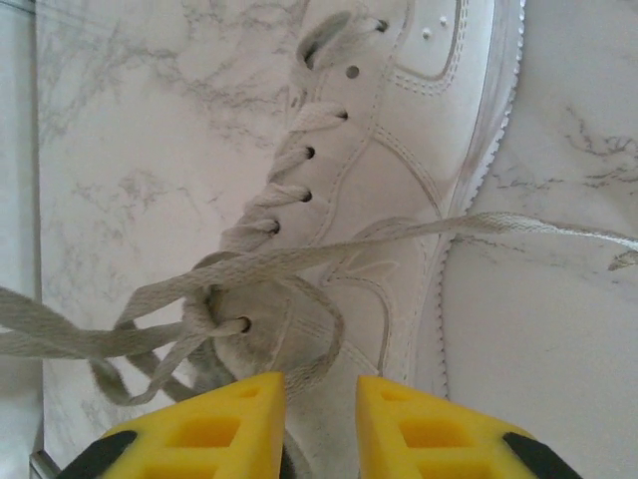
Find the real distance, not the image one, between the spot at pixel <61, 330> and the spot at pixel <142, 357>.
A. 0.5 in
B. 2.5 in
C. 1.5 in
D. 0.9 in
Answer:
D. 0.9 in
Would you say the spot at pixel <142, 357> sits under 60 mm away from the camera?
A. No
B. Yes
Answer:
A. No
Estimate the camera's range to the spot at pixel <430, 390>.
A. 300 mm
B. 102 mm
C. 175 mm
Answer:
C. 175 mm
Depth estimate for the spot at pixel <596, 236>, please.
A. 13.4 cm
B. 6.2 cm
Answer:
A. 13.4 cm
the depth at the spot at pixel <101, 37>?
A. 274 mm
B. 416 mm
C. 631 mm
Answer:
B. 416 mm
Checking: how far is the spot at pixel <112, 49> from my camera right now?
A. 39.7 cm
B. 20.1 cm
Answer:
A. 39.7 cm
